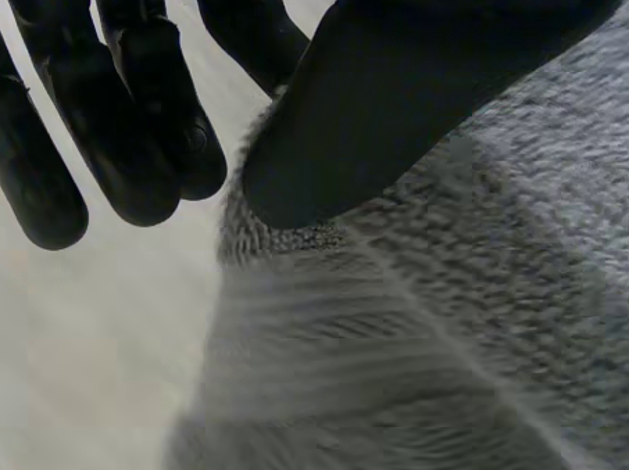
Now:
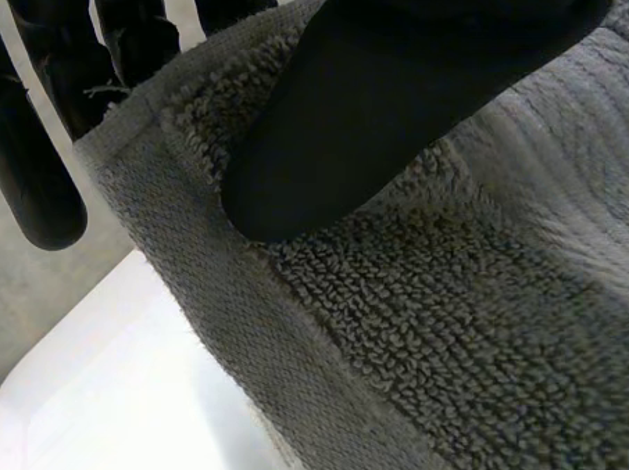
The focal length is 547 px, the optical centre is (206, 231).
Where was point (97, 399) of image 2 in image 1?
out of view
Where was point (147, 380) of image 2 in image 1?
out of view
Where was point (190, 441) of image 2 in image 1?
out of view
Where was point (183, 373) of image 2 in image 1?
out of view
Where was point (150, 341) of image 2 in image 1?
out of view
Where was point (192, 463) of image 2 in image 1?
out of view
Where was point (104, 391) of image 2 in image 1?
out of view
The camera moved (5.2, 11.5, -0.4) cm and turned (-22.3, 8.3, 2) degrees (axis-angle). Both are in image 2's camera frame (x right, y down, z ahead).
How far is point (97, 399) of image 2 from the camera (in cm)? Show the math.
In image 1: out of view, so can't triangulate
Depth ≈ 41.8 cm
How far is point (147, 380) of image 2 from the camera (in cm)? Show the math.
In image 1: out of view, so can't triangulate
Depth ≈ 38.6 cm
